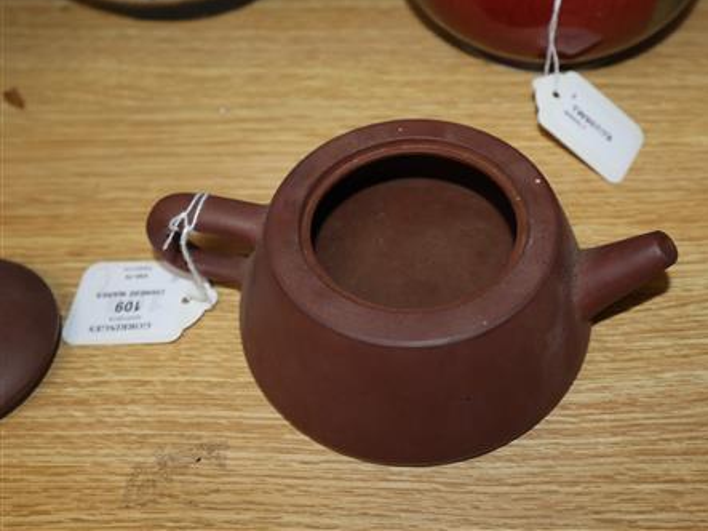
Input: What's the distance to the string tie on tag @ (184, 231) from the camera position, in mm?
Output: 496
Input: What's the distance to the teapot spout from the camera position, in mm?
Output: 478
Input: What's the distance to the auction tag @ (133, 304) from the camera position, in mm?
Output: 531
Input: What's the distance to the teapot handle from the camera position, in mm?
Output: 494
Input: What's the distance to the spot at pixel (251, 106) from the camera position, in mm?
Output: 595
